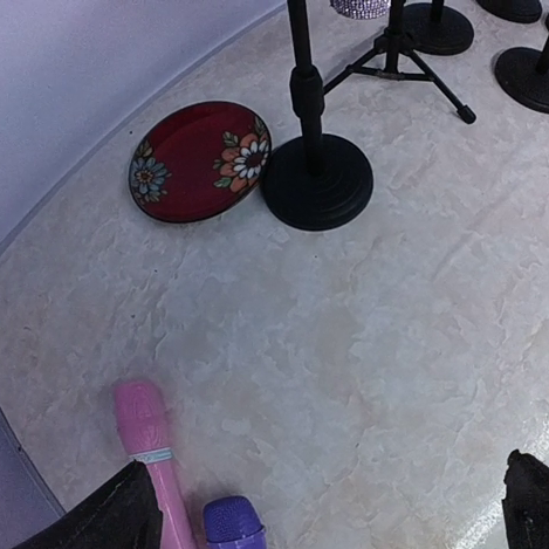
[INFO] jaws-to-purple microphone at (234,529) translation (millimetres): left: 68, down: 196, forward: 95
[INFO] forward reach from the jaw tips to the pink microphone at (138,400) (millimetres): 170
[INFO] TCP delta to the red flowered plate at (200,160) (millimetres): left: 133, up: 19, forward: 372
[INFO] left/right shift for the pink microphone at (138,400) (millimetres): left: 153
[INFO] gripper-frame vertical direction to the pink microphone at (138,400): down
